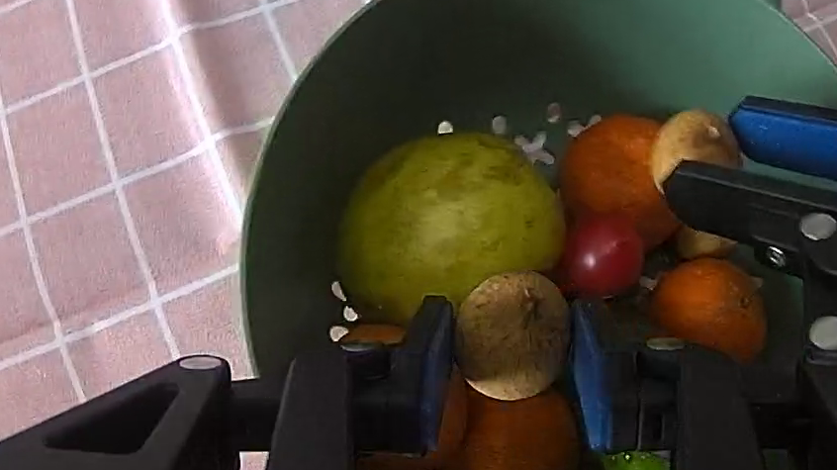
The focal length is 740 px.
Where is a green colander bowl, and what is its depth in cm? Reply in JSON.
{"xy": [418, 34], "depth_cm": 20.9}
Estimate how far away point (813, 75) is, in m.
0.226
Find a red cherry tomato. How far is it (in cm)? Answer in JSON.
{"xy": [602, 256], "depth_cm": 21.6}
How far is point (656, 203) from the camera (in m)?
0.235
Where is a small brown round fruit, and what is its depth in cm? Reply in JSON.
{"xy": [512, 335], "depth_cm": 14.3}
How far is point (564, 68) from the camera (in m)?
0.253
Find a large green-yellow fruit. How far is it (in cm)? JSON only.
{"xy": [448, 227], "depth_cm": 19.5}
